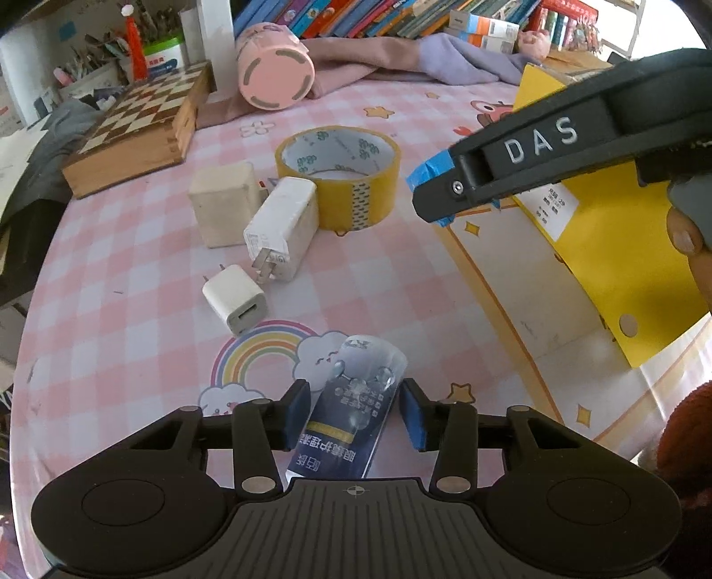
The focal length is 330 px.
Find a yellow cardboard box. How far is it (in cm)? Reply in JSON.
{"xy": [592, 249], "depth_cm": 19.5}
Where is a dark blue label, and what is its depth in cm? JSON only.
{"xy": [351, 409], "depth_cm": 12.8}
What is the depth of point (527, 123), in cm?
6.1
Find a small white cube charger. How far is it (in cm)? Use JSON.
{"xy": [235, 305], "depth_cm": 17.0}
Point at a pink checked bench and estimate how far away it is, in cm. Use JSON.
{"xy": [133, 267], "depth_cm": 21.3}
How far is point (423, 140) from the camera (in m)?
0.312
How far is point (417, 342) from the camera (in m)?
0.188
